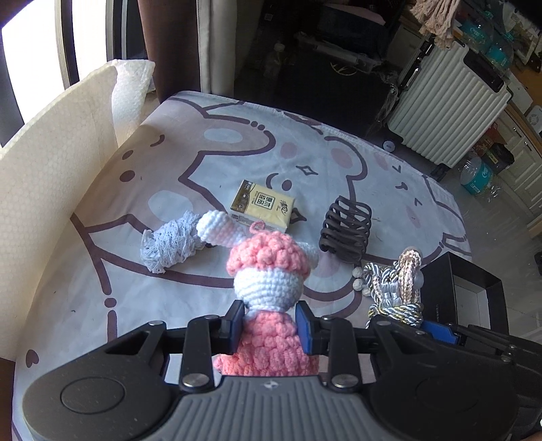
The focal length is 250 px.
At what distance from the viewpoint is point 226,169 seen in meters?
0.359

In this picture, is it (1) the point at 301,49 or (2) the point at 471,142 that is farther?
(2) the point at 471,142

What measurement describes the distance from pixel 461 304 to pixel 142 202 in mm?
550

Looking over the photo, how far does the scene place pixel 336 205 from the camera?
1.049 feet

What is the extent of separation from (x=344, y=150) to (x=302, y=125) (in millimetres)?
95

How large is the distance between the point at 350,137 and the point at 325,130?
0.178 feet

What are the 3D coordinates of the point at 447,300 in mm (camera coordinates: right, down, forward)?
(243, 71, 281)

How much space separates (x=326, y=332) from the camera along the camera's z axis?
4.02 inches

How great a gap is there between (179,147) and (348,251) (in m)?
0.297

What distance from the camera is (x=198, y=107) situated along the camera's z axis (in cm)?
41.4

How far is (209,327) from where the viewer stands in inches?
3.93

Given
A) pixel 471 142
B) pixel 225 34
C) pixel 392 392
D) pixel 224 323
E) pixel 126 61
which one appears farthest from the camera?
pixel 471 142

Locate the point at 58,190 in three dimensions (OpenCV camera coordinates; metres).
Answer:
(-0.258, -0.071, 0.220)

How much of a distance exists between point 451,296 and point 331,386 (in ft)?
1.044

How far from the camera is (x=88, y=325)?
0.712 feet

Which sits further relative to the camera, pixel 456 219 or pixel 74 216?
pixel 456 219

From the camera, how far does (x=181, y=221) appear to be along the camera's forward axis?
0.261 metres

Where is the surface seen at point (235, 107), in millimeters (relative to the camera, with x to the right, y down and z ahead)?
(-68, -273, 433)

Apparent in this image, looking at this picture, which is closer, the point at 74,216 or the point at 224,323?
the point at 224,323

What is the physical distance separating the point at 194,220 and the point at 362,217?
23.7cm

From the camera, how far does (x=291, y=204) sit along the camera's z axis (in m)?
0.321

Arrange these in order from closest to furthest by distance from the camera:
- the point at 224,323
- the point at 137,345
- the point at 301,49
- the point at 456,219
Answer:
the point at 137,345 < the point at 224,323 < the point at 456,219 < the point at 301,49

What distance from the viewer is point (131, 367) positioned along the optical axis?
0.198 ft
